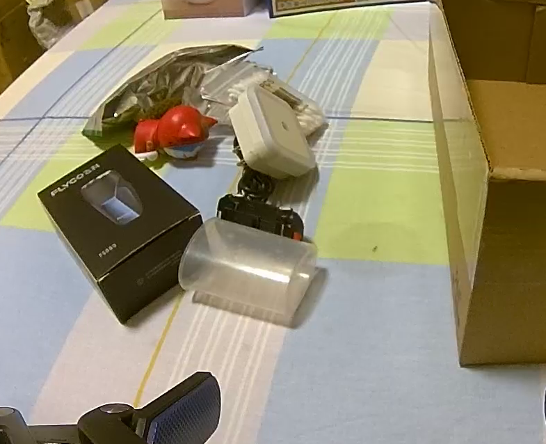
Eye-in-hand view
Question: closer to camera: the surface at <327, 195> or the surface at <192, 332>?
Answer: The surface at <192, 332>.

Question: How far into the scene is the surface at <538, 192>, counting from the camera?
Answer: 18.0 centimetres.

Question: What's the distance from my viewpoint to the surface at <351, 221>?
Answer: 36.8 centimetres.

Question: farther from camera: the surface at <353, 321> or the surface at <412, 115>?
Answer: The surface at <412, 115>.

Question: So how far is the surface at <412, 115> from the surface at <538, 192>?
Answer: 29.3 centimetres.

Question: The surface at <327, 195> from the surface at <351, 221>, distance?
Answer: 3.6 centimetres.

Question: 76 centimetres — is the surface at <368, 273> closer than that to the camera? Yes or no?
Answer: Yes.

